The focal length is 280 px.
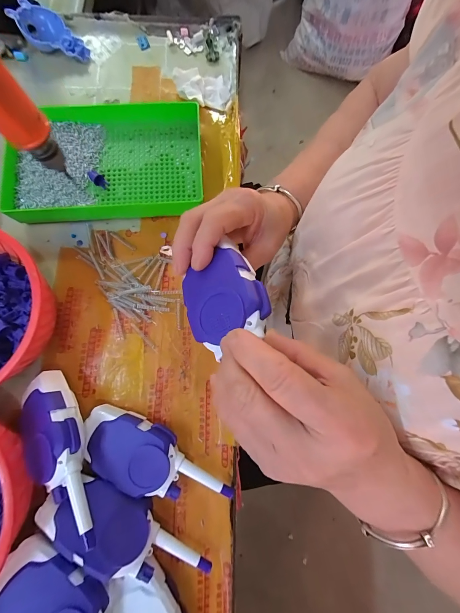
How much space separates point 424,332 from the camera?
0.543ft

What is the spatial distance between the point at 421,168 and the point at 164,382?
0.307m

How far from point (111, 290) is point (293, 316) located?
0.221 m

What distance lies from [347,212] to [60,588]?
1.291 feet

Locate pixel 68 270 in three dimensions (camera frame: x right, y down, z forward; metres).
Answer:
(-0.207, -0.045, 0.352)

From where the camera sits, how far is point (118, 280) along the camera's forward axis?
34.1 centimetres

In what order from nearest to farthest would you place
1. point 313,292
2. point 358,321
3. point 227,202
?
1. point 358,321
2. point 227,202
3. point 313,292

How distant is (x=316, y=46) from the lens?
3.856ft

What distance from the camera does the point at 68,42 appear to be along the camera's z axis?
40.2cm

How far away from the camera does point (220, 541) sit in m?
0.291

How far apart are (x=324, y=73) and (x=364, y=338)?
1.584 metres

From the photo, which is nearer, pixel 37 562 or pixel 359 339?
pixel 359 339

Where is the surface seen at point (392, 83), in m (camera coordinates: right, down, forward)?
(0.178, -0.244, 0.301)

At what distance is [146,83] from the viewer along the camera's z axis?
0.409m

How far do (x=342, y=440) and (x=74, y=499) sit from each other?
0.245 m

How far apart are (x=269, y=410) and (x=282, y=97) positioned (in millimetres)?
1494

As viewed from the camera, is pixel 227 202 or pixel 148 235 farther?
pixel 148 235

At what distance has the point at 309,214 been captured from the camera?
258 millimetres

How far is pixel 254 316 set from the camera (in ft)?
0.668

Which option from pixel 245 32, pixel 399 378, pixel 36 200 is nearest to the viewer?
pixel 399 378

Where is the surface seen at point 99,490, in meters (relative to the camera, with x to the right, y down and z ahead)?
(-0.131, 0.184, 0.276)

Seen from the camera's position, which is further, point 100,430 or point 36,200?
point 36,200

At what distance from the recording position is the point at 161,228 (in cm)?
36.3
